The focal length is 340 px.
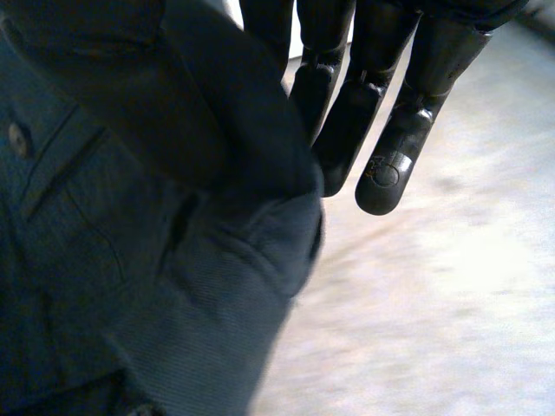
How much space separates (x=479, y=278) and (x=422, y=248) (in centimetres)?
12.0

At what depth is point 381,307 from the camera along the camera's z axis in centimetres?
62.4

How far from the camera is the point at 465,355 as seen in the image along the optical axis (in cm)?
58.7

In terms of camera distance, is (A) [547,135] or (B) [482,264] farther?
(A) [547,135]

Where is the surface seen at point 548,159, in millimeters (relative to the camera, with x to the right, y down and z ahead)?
(691, -114, 853)

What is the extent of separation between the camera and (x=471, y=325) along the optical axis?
616mm

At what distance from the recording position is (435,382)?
0.561 m

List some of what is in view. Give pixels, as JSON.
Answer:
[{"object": "button", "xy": [15, 137]}]

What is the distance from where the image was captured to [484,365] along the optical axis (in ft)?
1.905

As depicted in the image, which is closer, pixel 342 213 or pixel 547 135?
pixel 342 213

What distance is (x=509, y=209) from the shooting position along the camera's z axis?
2.501 ft

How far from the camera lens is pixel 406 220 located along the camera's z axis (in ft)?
2.394

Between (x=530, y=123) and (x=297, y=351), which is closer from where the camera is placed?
(x=297, y=351)

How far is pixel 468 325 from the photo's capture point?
61.5 cm

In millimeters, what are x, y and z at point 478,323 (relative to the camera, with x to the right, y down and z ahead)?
(372, 217, 619)

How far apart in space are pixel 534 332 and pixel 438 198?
30.9 centimetres

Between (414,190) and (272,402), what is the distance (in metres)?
0.529

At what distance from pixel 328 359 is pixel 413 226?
33.2 centimetres
